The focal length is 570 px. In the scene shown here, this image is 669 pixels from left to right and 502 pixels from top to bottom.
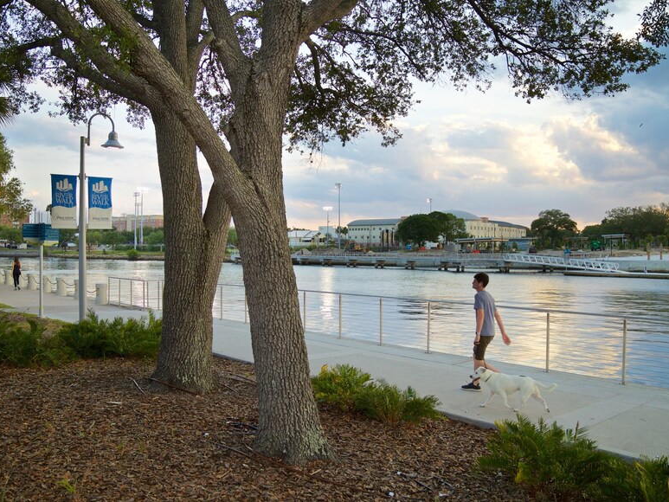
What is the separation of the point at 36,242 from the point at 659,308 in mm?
28509

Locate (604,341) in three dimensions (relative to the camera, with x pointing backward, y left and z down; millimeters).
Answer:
(-16930, -7948, 2667)

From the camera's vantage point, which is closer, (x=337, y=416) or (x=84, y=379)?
(x=337, y=416)

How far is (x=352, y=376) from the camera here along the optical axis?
21.4ft

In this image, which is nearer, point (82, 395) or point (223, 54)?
point (223, 54)

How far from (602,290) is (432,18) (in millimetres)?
39302

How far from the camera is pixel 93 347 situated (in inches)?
353

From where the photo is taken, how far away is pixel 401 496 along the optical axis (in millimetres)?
4040

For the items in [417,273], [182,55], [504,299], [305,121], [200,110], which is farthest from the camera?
[417,273]

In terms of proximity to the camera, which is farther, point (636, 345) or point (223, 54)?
point (636, 345)

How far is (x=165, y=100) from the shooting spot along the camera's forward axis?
15.7 ft

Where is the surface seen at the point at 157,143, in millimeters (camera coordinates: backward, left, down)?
(-6826, 2139, -1304)

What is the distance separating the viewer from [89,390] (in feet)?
21.6

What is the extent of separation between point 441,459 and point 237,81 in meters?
3.64

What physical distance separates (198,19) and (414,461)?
632 centimetres

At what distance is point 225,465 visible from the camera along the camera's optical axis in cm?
437

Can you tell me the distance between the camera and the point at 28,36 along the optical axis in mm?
10445

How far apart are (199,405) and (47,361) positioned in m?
3.39

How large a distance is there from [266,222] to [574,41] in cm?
603

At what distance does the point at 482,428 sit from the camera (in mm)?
5890

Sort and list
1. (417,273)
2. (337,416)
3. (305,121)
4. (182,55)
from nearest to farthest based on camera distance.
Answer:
(337,416) < (182,55) < (305,121) < (417,273)

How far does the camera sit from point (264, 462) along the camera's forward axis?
443 cm

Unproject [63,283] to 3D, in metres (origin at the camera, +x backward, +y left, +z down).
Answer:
(-24.23, 11.69, 1.40)
